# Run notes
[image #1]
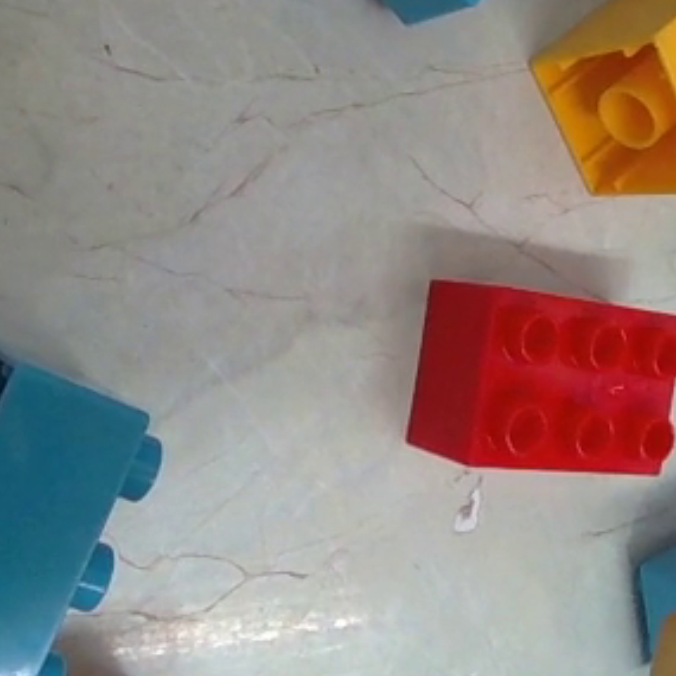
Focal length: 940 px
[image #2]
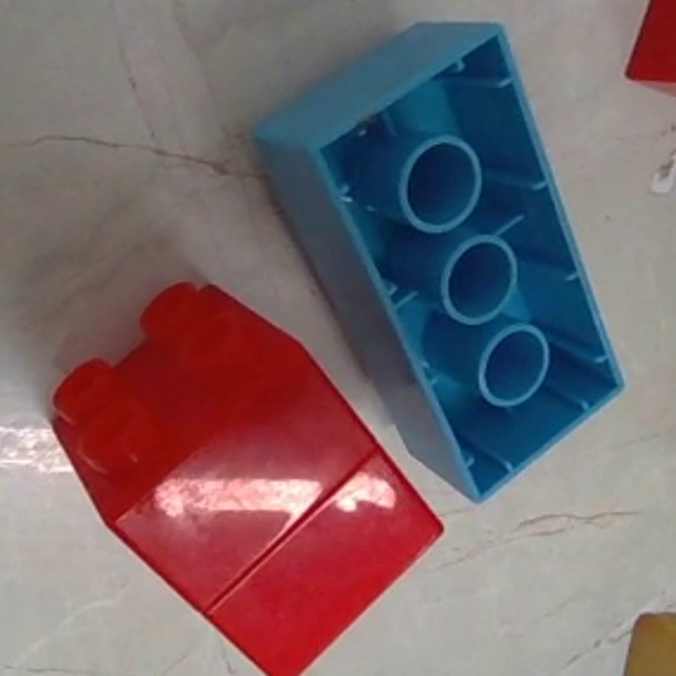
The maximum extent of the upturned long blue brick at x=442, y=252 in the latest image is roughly 0.066 m.
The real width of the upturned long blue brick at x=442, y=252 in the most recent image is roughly 0.035 m.
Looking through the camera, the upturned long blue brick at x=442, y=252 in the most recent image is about 0.129 m away.
